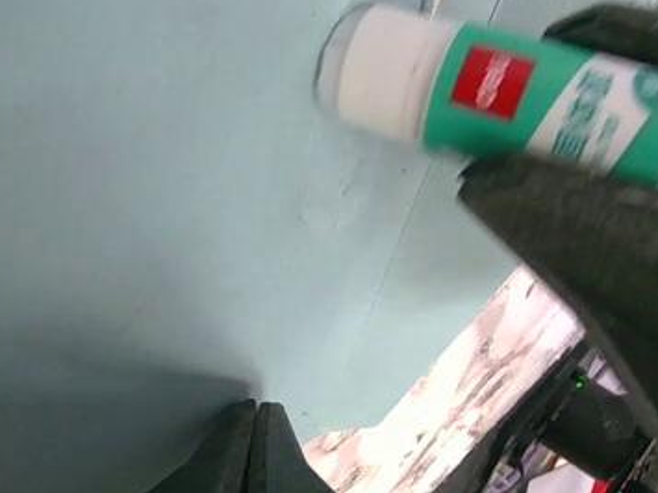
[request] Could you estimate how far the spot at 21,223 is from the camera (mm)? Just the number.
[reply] 79
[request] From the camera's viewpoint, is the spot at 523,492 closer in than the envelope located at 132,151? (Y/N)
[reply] N
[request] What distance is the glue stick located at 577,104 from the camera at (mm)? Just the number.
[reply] 96
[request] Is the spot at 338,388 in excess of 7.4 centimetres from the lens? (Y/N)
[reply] Y
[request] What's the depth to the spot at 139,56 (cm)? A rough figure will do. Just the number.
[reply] 8
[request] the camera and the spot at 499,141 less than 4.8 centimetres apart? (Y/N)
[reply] N
